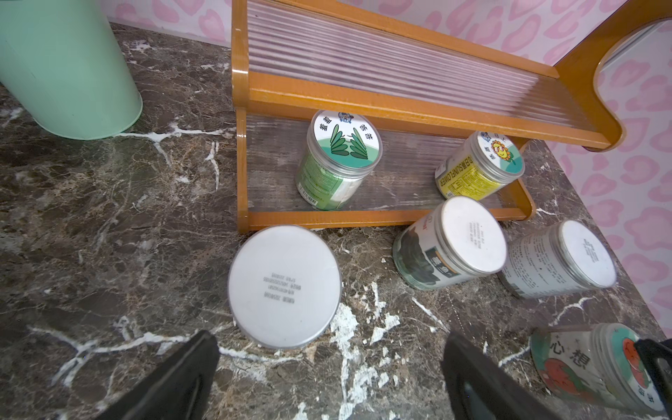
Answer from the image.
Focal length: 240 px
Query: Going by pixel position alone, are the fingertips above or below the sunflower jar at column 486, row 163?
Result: In the picture, the fingertips are below the sunflower jar at column 486, row 163.
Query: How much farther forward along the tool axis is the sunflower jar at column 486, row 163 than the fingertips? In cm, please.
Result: The sunflower jar at column 486, row 163 is 24.5 cm ahead.
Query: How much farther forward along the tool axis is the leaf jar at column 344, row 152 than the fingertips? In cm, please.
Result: The leaf jar at column 344, row 152 is 17.6 cm ahead.
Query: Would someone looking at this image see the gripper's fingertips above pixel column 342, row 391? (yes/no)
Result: Yes.
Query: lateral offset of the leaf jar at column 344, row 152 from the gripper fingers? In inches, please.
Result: Should be 0.6 in to the right.
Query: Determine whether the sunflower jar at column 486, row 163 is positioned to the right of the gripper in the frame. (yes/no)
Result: yes
